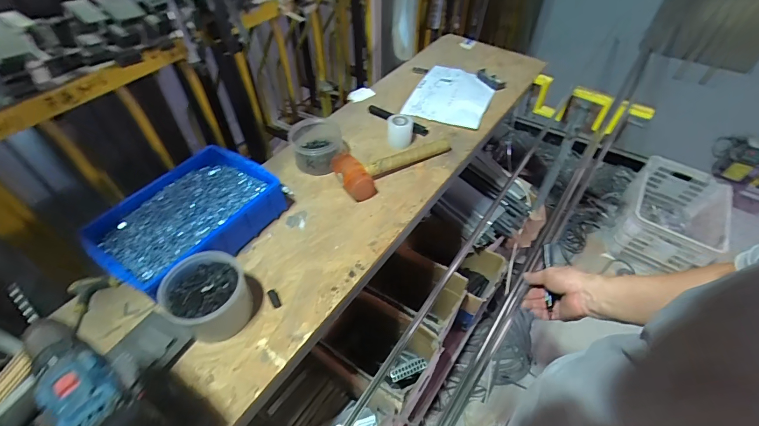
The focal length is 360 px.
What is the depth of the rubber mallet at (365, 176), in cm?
80.2
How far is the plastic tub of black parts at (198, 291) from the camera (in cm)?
56.2
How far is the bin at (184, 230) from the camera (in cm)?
67.7
